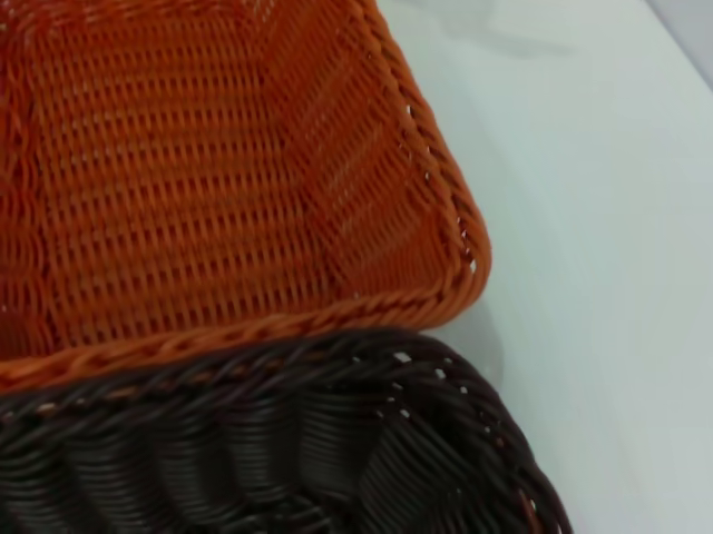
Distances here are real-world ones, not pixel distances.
| distance between the point at x=28, y=264 and the point at x=206, y=46 | 6.2 inches. |
| depth at the point at x=206, y=46 | 14.7 inches. |
| the point at x=39, y=240 distance from viewpoint | 11.6 inches. |
| depth of the point at x=641, y=72 | 17.6 inches. |
| the point at x=292, y=208 distance from viewpoint | 12.9 inches. |
| distance camera to the point at x=245, y=300 | 11.7 inches. |
| the point at x=174, y=184 distance from viewpoint | 12.6 inches. |
